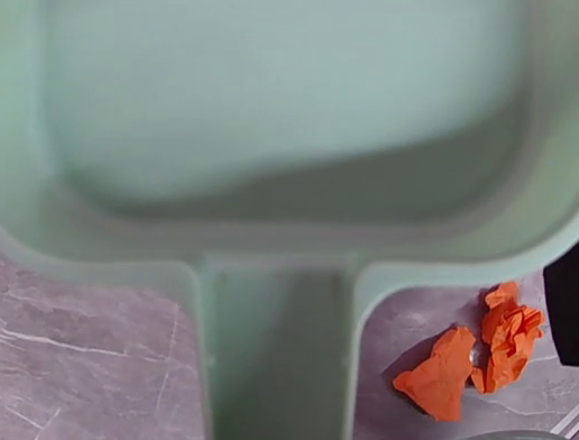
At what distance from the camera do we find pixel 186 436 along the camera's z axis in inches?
10.47

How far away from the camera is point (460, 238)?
8.9 centimetres

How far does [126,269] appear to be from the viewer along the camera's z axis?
6.8 cm

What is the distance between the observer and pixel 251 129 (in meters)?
0.099

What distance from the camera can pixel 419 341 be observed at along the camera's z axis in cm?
30.6

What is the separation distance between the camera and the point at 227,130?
0.325 feet

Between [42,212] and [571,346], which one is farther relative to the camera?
[571,346]

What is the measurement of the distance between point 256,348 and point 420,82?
0.066 m

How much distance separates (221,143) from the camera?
0.099m

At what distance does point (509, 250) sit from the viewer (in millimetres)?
72

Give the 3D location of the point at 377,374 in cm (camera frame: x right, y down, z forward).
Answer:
(5.8, 10.1, 29.6)

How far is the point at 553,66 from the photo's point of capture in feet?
0.304

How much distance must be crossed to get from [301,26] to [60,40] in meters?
0.057

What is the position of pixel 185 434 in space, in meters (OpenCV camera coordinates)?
(-0.064, 0.132, 0.266)

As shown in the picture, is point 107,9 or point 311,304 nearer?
point 311,304

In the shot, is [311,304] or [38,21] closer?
[311,304]

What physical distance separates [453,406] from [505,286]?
3.79 inches

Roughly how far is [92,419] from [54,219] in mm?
219

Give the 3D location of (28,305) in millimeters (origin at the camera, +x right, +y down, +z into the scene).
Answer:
(-160, 51, 254)
